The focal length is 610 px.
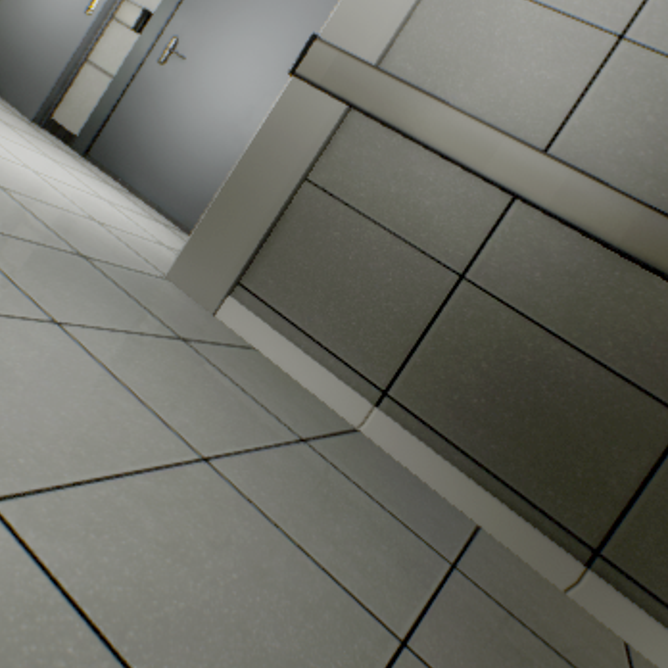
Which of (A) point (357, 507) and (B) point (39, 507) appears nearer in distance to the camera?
(B) point (39, 507)

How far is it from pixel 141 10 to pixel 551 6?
3.31 m

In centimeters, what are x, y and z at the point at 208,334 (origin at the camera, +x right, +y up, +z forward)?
(-43, 1, 213)

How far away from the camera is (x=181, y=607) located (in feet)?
2.78

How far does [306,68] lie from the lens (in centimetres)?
235

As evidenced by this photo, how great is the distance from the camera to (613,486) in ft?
6.26

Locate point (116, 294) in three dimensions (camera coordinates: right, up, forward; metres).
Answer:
(-0.67, 0.13, 1.91)

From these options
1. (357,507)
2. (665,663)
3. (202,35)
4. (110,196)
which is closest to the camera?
(357,507)

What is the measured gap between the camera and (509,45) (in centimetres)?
212

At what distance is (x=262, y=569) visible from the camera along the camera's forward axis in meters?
1.04

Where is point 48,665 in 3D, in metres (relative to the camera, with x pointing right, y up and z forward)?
(-0.29, -0.33, 0.66)

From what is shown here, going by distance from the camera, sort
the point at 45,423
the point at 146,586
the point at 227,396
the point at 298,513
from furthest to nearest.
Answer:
1. the point at 227,396
2. the point at 298,513
3. the point at 45,423
4. the point at 146,586

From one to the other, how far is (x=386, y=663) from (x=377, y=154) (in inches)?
68.2

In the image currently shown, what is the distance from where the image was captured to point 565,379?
1978mm

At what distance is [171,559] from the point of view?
925 millimetres

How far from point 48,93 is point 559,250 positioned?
12.2ft

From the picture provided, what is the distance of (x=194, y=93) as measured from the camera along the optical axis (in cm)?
410

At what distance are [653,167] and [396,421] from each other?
119cm

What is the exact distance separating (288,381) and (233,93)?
2562 mm

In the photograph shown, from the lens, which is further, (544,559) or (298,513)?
(544,559)

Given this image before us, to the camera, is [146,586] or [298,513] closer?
[146,586]

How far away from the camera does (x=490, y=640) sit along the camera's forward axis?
4.33ft

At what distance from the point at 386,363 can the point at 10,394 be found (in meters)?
1.35
